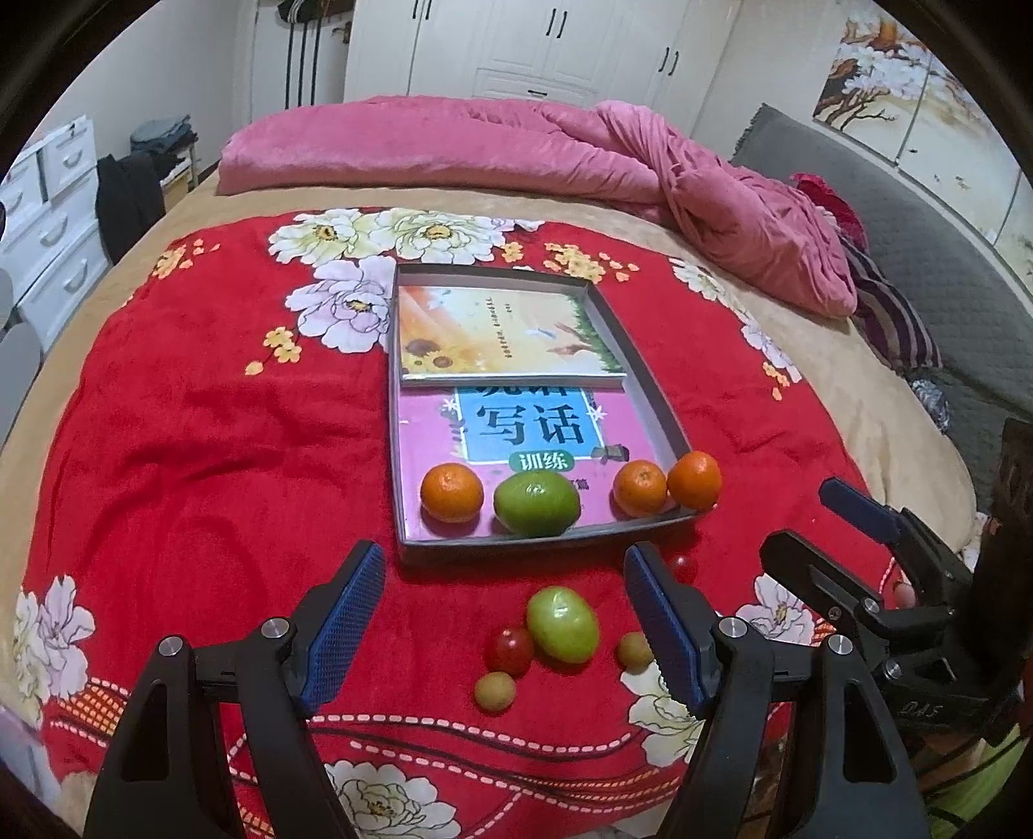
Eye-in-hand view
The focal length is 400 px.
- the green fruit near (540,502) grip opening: 5.2 cm
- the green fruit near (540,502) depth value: 23.2 cm
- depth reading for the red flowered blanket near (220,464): 23.8 cm
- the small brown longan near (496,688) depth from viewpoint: 19.0 cm
